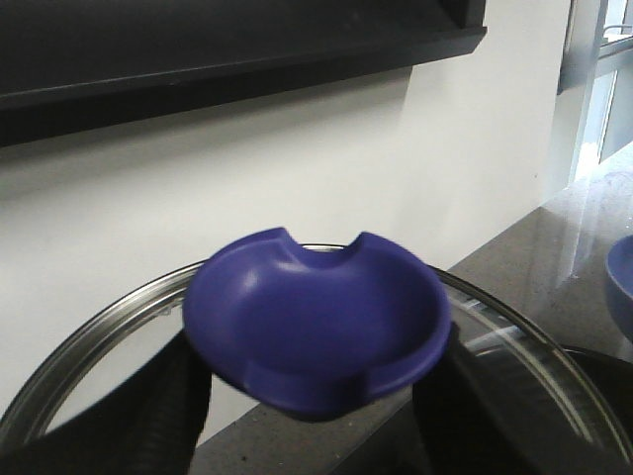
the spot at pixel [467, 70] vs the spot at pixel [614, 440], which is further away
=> the spot at pixel [467, 70]
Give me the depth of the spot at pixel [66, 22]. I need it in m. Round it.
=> 0.22m
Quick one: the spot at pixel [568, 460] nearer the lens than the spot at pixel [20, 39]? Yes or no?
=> yes
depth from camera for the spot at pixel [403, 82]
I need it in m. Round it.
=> 0.48m
